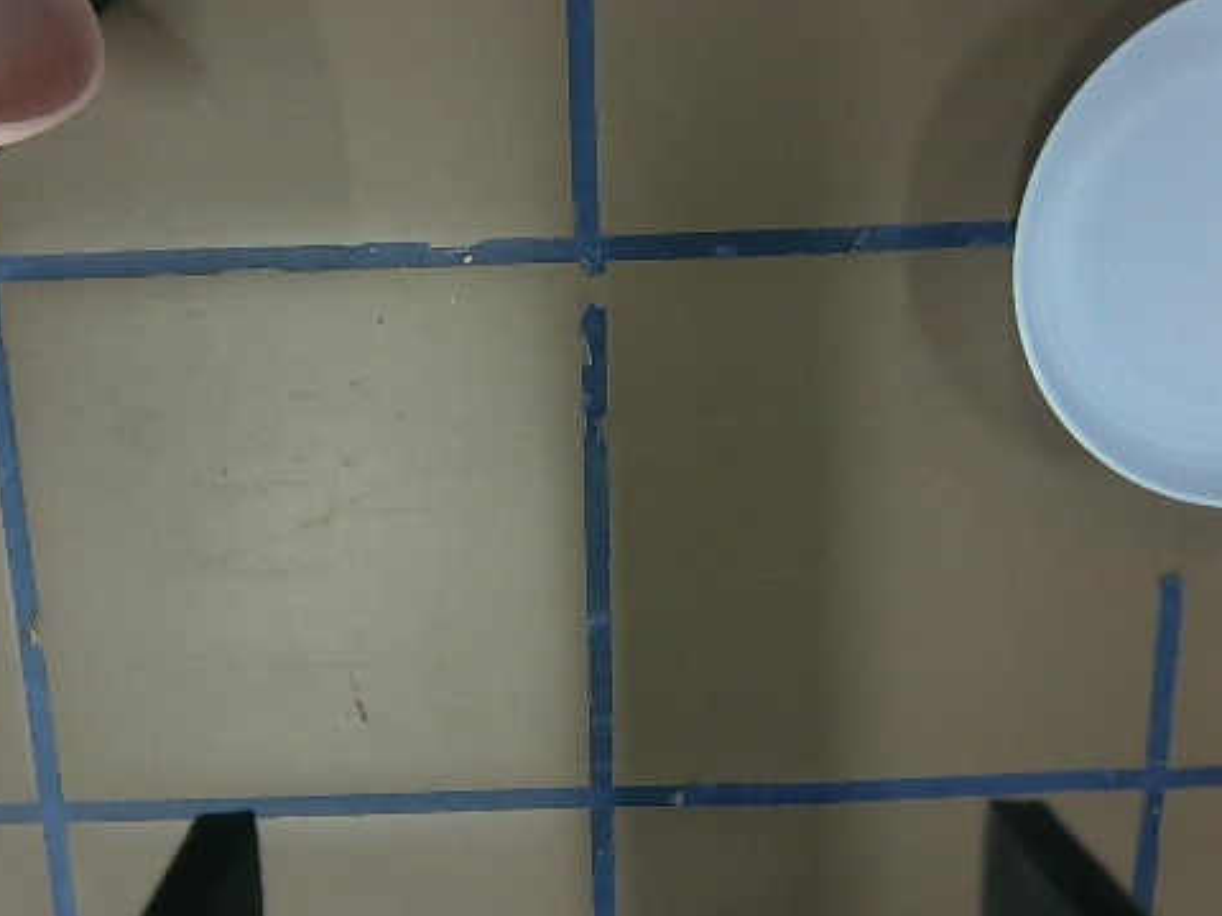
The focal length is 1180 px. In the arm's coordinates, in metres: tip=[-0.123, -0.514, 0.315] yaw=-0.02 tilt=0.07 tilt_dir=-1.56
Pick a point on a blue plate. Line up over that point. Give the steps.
Blue plate: pixel (1202, 281)
Going straight down, the gripper lands at: (553, 409)
Gap right in the picture ≈ 0.256 m
Gap up in the picture ≈ 0.047 m
Picture right, in the arm's axes = (cos(yaw), sin(yaw)) = (cos(-0.02), sin(-0.02)) = (1.000, -0.020)
Picture up, in the arm's axes = (-sin(yaw), cos(yaw)) = (0.020, 1.000)
Move = gap right × picture right + gap up × picture up = 0.256 × (1.000, -0.020) + 0.047 × (0.020, 1.000) = (0.257, 0.042) m
New position = tip + move = (-0.123, -0.514) + (0.257, 0.042) = (0.134, -0.472) m
Distance to move = √(0.257² + 0.042²) = 0.260 m
Already lined up (within 0.02 m)? 0.260 ≥ 0.02, so no
